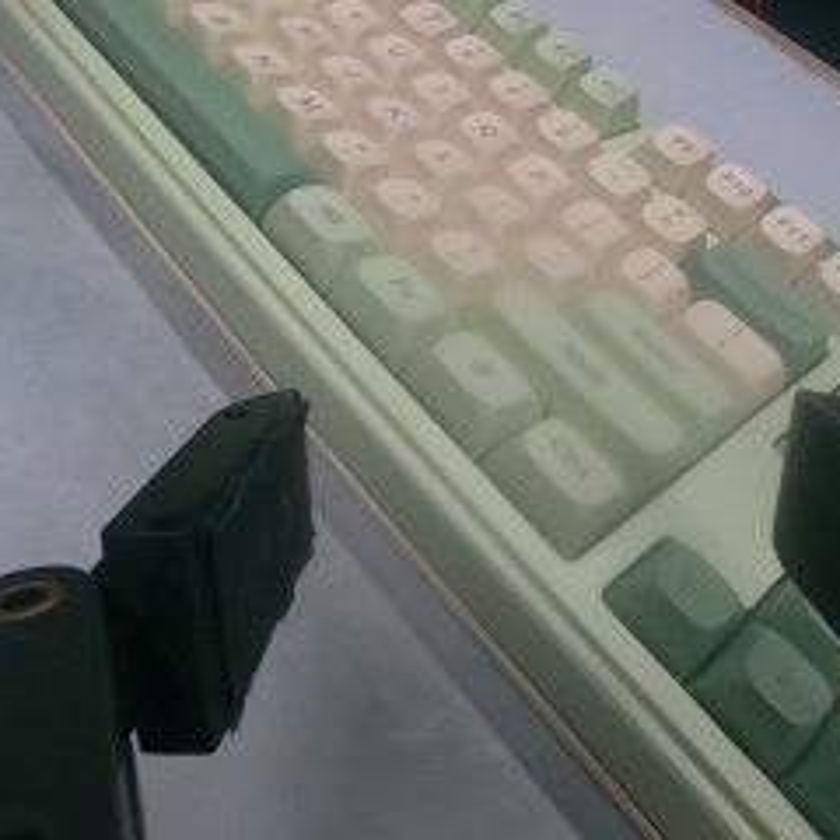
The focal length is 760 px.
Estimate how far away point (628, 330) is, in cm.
15.6
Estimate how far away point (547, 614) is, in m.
0.122
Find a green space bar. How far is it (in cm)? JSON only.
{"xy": [232, 138], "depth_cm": 16.0}
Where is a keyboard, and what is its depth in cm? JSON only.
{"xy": [551, 306], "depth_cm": 15.9}
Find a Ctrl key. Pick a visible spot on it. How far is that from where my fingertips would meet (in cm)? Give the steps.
Where the fingertips would meet: pixel (539, 445), depth ≈ 11.0 cm
Ctrl key: pixel (551, 470), depth ≈ 12.8 cm
Forward = object depth − fingertip depth = 12.8 − 11.0 = 1.8 cm
Right of the fingertips ≈ 0.4 cm
Down from the fingertips ≈ 0.5 cm
Straight-line distance = √(forward² + right² + down²) = √(1.8² + 0.4² + 0.5²) = 1.9 cm
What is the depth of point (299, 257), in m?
0.152
